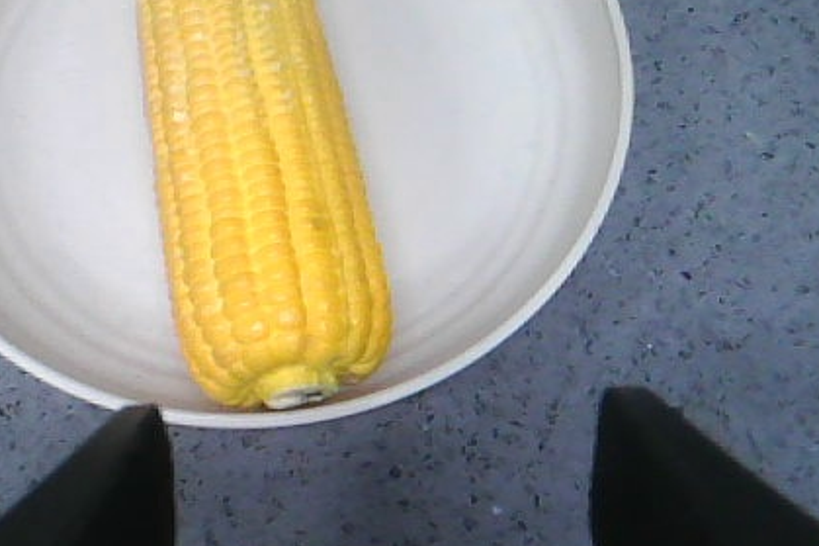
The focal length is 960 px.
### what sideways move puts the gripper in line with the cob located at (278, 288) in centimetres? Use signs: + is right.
-2.0

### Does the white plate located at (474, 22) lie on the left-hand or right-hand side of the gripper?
right

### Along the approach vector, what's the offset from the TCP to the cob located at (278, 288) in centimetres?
8.0

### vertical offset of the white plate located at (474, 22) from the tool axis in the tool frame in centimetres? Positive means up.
2.1

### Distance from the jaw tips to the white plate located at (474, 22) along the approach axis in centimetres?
18.3

